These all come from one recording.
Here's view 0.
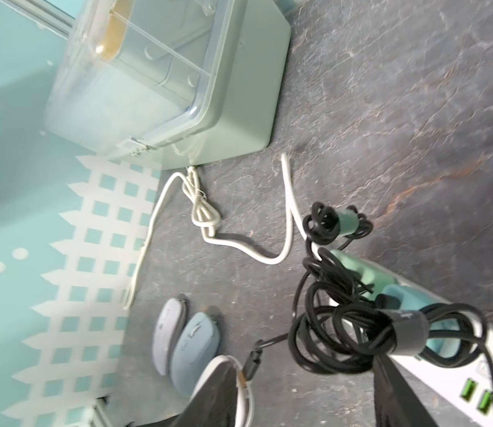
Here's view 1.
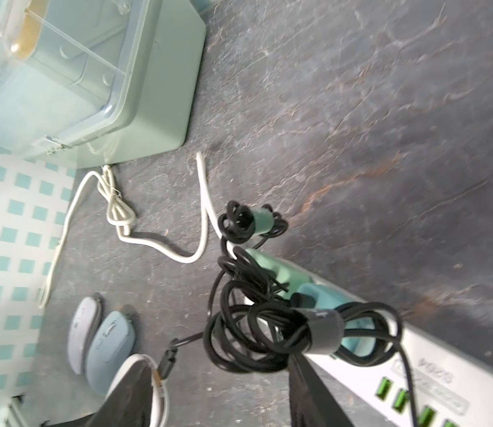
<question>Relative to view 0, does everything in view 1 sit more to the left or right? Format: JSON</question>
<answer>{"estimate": "left"}</answer>
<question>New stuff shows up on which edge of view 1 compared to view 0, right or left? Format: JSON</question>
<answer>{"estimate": "right"}</answer>
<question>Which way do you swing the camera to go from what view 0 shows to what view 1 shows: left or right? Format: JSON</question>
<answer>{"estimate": "right"}</answer>
